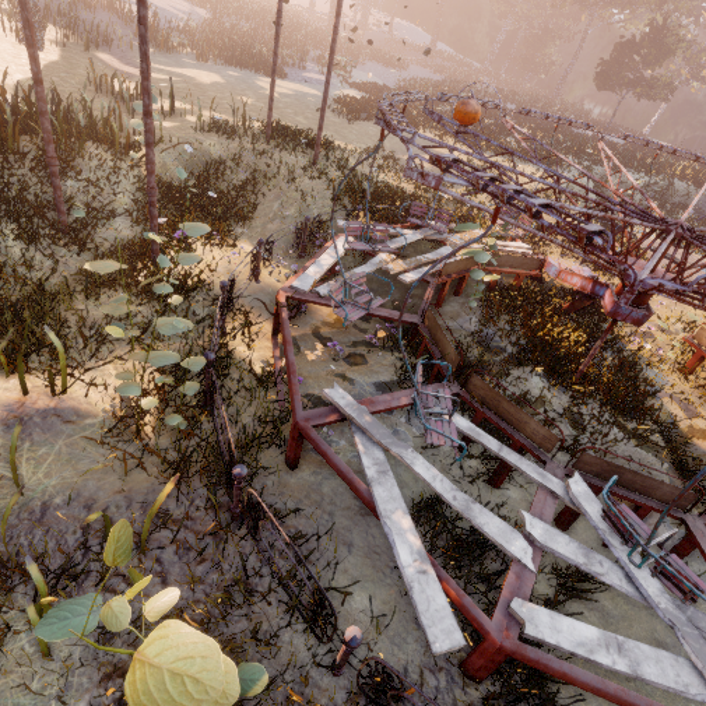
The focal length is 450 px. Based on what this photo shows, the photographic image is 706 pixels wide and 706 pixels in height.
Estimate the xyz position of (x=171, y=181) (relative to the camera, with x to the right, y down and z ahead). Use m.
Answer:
(-5.05, -4.80, 12.33)

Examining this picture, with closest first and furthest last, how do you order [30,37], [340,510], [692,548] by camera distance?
[340,510], [692,548], [30,37]

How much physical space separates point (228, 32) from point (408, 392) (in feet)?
124

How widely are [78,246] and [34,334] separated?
10.4 feet

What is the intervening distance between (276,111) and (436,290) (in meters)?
14.0

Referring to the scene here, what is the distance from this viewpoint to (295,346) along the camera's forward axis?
29.3ft

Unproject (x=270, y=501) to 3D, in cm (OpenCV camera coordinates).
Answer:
(-105, 188, 578)

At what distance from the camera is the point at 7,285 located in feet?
27.1

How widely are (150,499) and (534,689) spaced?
4.66 meters

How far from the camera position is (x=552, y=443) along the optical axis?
605cm

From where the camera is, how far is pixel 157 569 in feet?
16.2

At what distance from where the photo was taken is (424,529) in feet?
20.0

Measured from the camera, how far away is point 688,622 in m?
4.56

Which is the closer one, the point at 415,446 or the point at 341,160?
the point at 415,446

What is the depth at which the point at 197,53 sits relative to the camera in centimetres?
2488

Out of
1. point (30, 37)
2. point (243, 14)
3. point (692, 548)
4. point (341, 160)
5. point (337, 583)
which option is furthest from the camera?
point (243, 14)

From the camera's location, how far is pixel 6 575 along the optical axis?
4.55 m

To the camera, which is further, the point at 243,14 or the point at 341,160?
the point at 243,14

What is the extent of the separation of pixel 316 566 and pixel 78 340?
215 inches

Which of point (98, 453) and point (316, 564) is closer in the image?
point (316, 564)

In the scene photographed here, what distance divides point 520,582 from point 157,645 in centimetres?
363

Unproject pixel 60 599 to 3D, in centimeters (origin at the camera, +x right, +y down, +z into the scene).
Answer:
(-288, 242, 451)

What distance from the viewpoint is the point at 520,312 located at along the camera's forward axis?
10.5 metres
